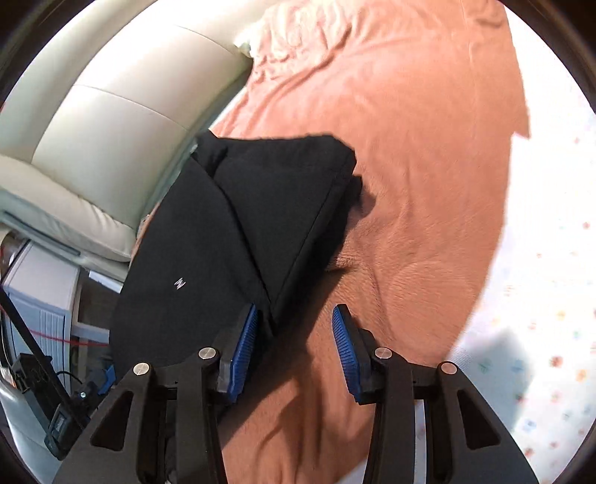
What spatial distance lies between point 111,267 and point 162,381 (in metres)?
0.57

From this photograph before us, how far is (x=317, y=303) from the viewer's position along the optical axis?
5.30 inches

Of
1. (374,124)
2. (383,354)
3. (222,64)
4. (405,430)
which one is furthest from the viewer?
(222,64)

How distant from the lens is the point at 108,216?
1.404 ft

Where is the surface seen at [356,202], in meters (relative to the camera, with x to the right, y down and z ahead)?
(0.035, -0.034, 0.136)

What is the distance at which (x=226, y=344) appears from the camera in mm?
84

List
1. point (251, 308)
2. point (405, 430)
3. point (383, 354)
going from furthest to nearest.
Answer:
point (251, 308)
point (383, 354)
point (405, 430)

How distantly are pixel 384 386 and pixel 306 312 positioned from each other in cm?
7.7

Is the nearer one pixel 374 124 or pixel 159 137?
pixel 374 124

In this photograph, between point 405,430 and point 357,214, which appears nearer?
point 405,430

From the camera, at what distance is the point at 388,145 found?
5.31 inches

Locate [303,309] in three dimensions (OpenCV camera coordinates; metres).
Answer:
(0.003, 0.030, 0.138)

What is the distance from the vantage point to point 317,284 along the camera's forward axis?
139 mm

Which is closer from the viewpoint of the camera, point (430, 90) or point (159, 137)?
point (430, 90)

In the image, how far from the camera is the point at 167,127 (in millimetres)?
430

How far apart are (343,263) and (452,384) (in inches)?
3.49

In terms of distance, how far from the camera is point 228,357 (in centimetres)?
7.6

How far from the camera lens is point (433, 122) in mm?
116

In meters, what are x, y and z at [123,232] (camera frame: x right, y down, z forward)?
(-0.426, -0.064, 0.455)

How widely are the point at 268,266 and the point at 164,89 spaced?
0.57 meters

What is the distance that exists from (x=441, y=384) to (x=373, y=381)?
2.4 cm

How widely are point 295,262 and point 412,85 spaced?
0.602ft

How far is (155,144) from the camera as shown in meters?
0.43
